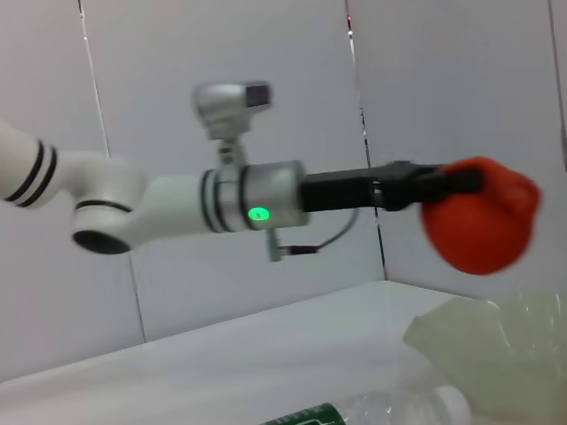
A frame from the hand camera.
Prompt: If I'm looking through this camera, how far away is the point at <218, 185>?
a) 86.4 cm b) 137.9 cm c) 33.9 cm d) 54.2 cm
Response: d)

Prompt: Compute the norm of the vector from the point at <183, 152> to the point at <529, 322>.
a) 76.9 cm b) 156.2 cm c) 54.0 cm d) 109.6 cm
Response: c)

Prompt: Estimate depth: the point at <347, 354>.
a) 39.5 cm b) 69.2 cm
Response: b)

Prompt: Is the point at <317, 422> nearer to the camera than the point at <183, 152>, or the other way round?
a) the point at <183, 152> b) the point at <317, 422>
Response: b)

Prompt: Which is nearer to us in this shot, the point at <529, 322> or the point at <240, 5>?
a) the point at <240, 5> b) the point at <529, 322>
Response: b)

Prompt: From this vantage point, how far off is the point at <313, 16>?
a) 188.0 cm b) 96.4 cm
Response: b)

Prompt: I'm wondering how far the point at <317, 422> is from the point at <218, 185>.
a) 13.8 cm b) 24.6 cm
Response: b)

